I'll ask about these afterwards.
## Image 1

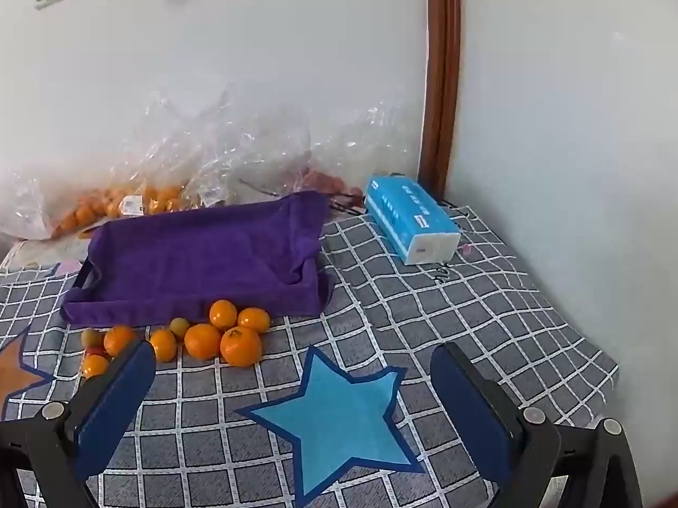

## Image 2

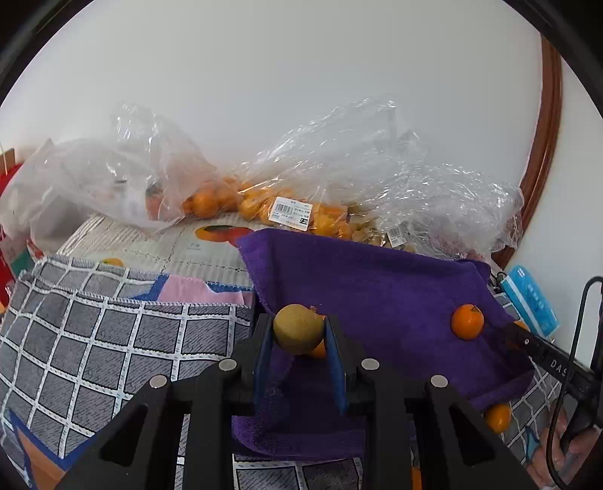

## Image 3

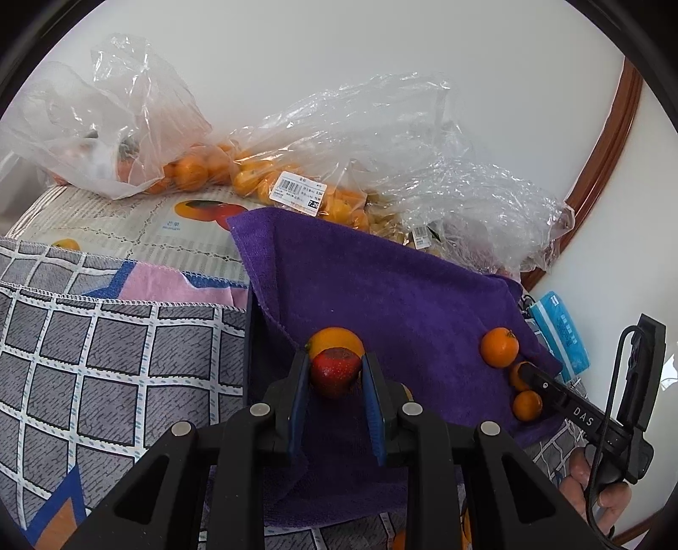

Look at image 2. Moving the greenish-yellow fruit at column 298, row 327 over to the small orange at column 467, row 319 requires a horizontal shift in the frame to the right.
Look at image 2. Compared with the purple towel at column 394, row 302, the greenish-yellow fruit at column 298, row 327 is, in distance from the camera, closer.
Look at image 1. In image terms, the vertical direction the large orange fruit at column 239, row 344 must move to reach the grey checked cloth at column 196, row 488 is down.
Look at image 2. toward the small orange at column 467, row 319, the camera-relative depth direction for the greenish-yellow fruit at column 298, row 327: farther
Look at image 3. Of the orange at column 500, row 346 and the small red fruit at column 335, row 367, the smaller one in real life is the small red fruit.
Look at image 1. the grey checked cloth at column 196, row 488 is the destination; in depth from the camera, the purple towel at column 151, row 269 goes closer
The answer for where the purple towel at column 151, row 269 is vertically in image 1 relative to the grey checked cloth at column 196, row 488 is up.
